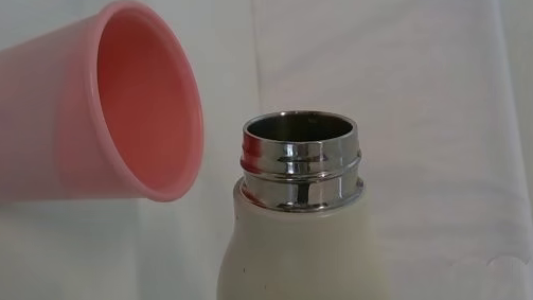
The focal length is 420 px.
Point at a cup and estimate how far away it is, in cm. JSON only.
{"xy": [92, 112], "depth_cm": 11.1}
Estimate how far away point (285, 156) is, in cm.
12.3
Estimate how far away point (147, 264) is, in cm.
26.2
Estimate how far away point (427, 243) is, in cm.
46.9
